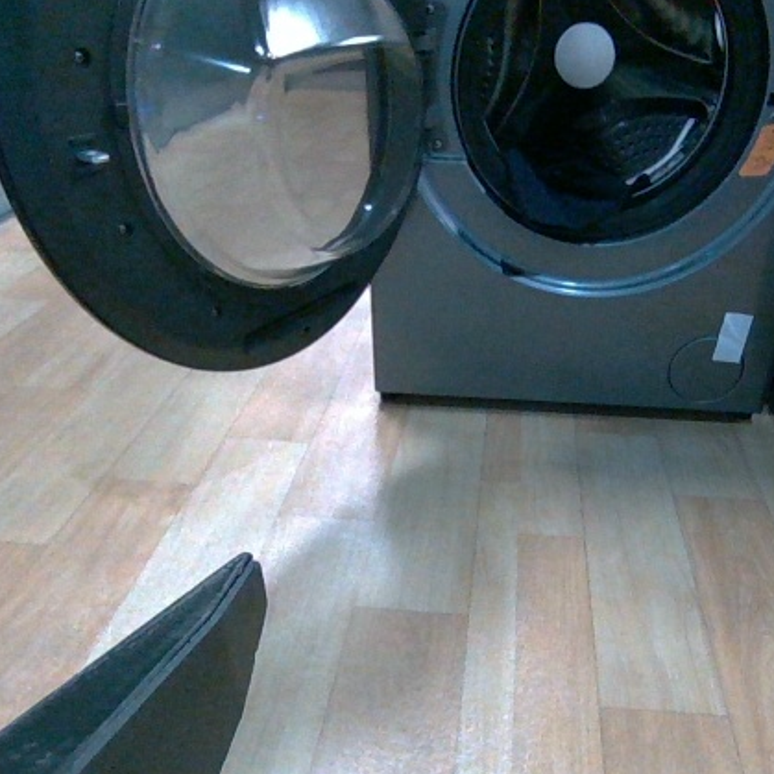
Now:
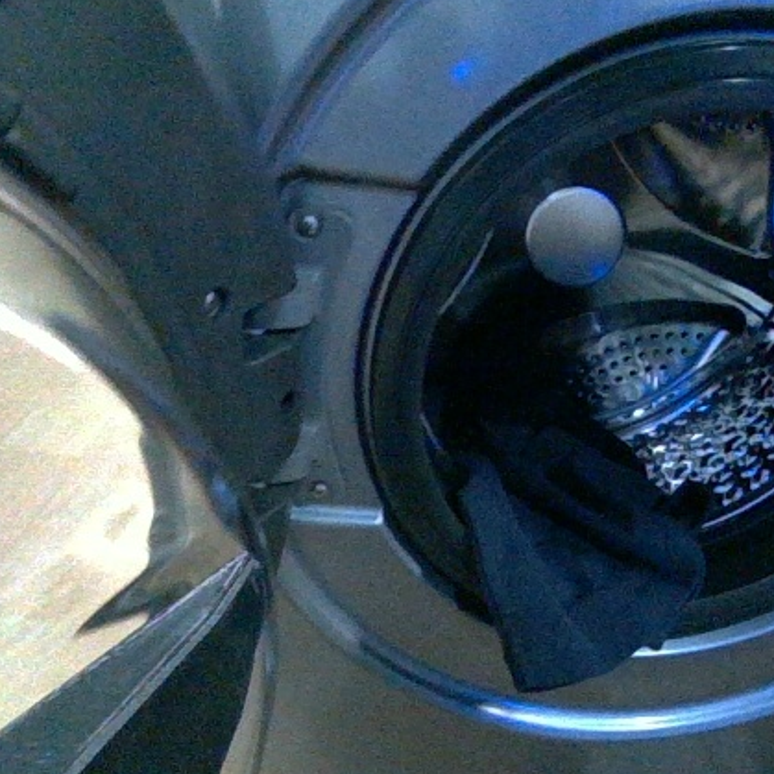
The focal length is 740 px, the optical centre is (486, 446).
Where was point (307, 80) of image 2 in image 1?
out of view
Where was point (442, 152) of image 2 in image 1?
out of view
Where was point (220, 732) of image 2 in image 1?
on the gripper
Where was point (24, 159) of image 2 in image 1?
out of view
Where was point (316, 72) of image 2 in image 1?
out of view
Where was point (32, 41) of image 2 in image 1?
out of view
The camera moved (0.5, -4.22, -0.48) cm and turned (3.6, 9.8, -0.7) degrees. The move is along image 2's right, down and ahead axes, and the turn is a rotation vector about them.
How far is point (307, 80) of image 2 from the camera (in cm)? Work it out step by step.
Same point in image 1: out of view, so can't triangulate
Depth ≈ 30.8 cm
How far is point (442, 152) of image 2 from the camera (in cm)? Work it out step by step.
Same point in image 1: out of view, so can't triangulate
Depth ≈ 32.7 cm
